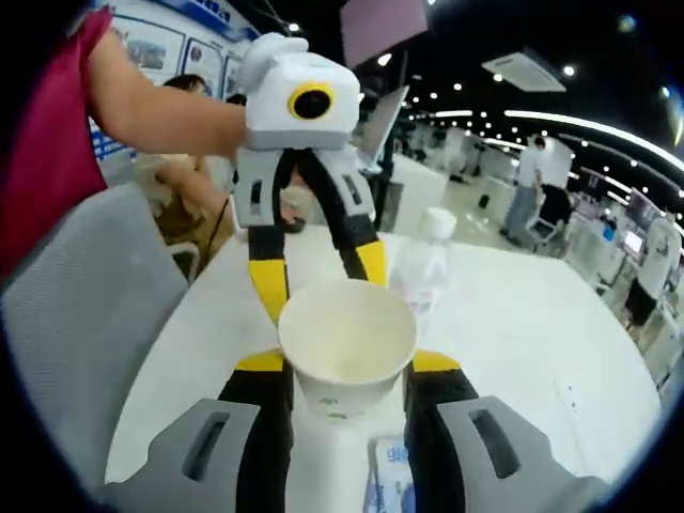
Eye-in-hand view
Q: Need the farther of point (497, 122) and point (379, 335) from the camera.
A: Point (497, 122).
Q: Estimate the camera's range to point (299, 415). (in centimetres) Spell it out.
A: Seventeen centimetres.
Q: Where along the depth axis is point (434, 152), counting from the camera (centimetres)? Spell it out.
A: Four hundred seventy-six centimetres.
